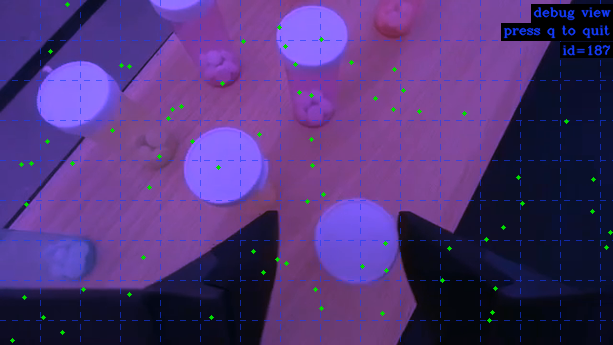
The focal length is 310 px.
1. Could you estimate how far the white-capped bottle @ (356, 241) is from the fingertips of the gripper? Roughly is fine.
Approx. 1 centimeter.
